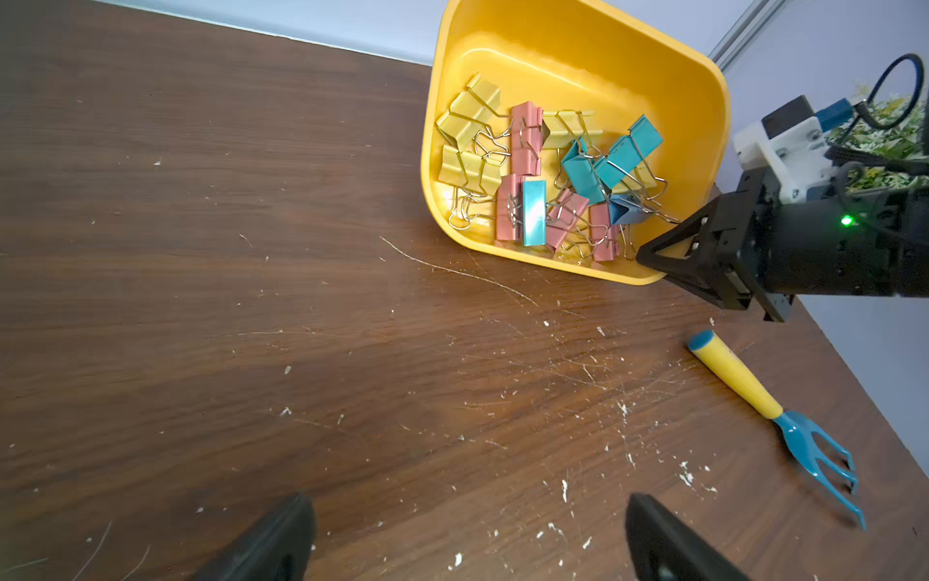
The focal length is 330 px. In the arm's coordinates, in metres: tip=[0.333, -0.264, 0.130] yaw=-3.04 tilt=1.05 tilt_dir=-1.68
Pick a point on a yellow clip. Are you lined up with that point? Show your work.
Yellow clip: at (469, 172)
Going straight down, the gripper lands at: (397, 511)
Offset right in the image ≈ 0.026 m
Offset up in the image ≈ 0.222 m
Image right, in the arm's axes = (cos(yaw), sin(yaw)) = (cos(-3.04), sin(-3.04)) = (-0.995, -0.101)
Image up, in the arm's axes = (-sin(yaw), cos(yaw)) = (0.101, -0.995)
Move = offset right * image right + offset up * image up = 0.026 * (-0.995, -0.101) + 0.222 * (0.101, -0.995) = (-0.003, -0.224) m
New position = tip + move = (0.333, -0.264) + (-0.003, -0.224) = (0.330, -0.488) m
Distance to move = sqrt((-0.003)^2 + (-0.224)^2) = 0.224 m
Lined up (within 0.02 m)? 0.224 >= 0.02, so no
